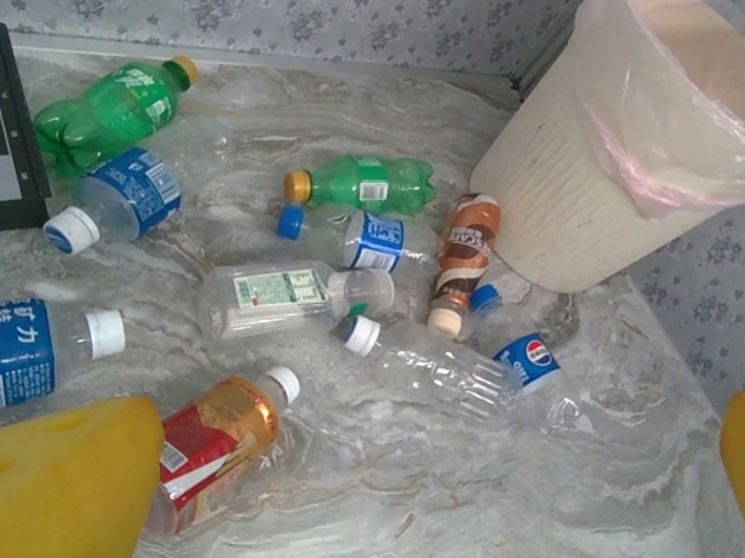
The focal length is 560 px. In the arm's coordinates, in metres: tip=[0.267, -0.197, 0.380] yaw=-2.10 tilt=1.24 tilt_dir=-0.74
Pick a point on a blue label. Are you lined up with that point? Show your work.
Blue label: at (10, 340)
Where the gripper would land if lowered straight down: below the image
Offset right in the image ≈ -0.119 m
Offset up in the image ≈ 0.127 m
Image right, in the arm's axes = (cos(yaw), sin(yaw)) = (cos(-2.10), sin(-2.10)) = (-0.505, -0.863)
Image up, in the arm's axes = (-sin(yaw), cos(yaw)) = (0.863, -0.505)
Move = offset right * image right + offset up * image up = -0.119 * (-0.505, -0.863) + 0.127 * (0.863, -0.505) = (0.170, 0.039) m
Target = tip + move = (0.267, -0.197) + (0.170, 0.039) = (0.437, -0.158) m
Distance to move = sqrt(0.170^2 + 0.039^2) = 0.174 m
Lined up (within 0.02 m)? 0.174 >= 0.02, so no
